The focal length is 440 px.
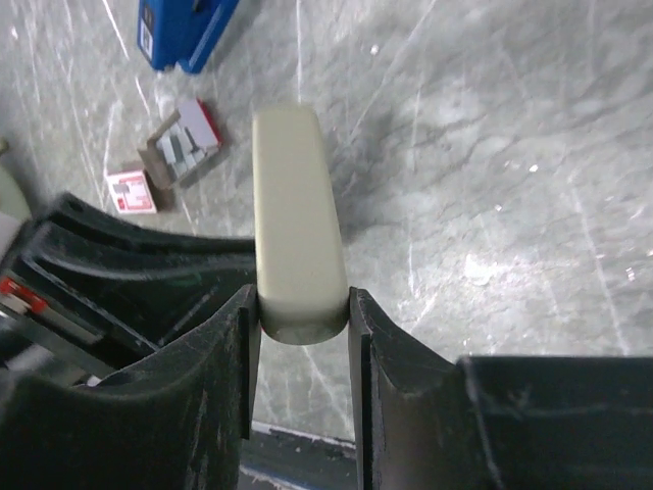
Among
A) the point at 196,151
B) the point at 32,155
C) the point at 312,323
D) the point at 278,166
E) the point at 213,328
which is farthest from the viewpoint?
the point at 32,155

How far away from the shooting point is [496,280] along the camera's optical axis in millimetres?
223

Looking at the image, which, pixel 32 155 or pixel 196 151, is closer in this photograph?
pixel 196 151

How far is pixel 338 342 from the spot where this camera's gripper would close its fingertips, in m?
0.17

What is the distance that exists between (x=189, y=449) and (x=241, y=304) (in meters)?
0.06

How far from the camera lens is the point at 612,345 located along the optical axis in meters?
0.20

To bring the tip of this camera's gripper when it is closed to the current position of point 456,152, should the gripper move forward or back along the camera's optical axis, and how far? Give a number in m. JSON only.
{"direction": "forward", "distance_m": 0.063}

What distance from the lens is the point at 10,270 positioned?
6.99 inches

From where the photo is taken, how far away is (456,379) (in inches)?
1.59

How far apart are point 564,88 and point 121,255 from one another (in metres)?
0.21

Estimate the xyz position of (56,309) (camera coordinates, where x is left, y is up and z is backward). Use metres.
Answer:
(0.117, -0.028, -0.190)

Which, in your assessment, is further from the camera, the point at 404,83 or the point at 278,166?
the point at 404,83

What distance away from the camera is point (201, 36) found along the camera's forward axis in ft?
0.91

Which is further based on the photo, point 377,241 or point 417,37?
point 377,241

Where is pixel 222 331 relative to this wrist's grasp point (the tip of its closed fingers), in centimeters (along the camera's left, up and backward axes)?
(1.8, -0.2, 4.7)

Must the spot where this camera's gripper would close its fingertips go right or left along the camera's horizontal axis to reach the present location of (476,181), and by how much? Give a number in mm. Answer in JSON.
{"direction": "right", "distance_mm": 78}

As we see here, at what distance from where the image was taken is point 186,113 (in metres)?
0.31

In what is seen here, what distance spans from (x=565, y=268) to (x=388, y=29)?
0.458 ft

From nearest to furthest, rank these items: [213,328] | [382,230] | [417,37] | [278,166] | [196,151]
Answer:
1. [213,328]
2. [278,166]
3. [417,37]
4. [382,230]
5. [196,151]

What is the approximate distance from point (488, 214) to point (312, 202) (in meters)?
0.10

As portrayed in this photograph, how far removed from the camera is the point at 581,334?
0.21 m

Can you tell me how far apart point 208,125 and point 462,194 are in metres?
0.18

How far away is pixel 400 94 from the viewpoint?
8.64 inches

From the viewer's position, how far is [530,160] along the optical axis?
0.19m

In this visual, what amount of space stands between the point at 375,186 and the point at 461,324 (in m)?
0.09

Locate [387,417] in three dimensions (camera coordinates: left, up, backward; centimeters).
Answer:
(-1.0, -2.7, -7.0)

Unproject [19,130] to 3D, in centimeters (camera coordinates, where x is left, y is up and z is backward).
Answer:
(37.2, 13.9, -53.0)
